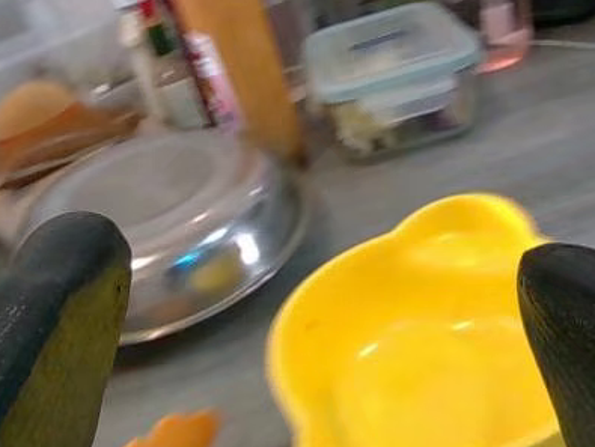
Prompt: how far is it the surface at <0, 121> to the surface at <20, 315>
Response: about 42.7 centimetres

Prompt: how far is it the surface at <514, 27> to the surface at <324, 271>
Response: about 36.1 centimetres

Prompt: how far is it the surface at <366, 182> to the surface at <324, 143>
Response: about 7.0 centimetres

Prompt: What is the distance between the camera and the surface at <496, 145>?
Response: about 39.2 centimetres

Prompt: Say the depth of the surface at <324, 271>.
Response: about 23.9 centimetres

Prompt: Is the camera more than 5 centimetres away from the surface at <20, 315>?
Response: yes

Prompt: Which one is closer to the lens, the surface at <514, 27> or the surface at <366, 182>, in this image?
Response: the surface at <366, 182>

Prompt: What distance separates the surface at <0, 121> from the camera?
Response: about 44.2 centimetres

